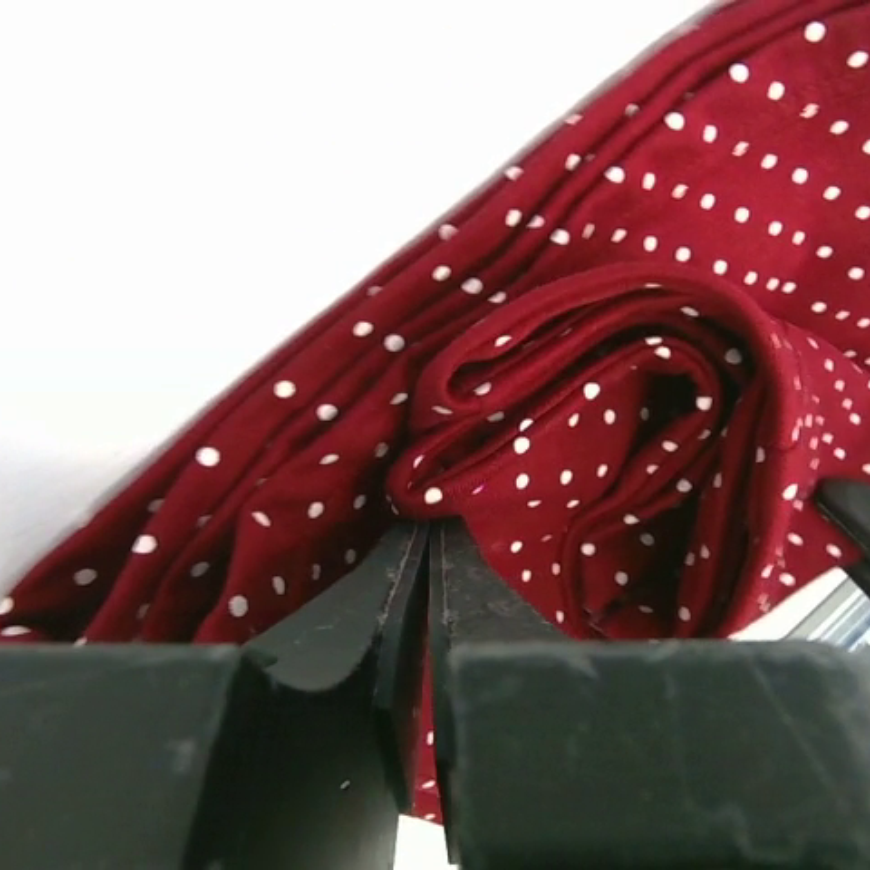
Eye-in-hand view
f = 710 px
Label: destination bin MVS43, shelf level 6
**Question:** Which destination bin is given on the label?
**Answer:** The destination bin is MVS43.

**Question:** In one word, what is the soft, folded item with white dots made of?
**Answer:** Fabric

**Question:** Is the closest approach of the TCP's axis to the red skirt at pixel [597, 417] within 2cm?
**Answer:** No.

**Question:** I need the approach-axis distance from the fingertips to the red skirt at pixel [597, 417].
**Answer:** About 2.0cm.

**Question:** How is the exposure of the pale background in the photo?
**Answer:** Very bright, washed out

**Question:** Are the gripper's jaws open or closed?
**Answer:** The gripper's jaws are closed, or very nearly so.

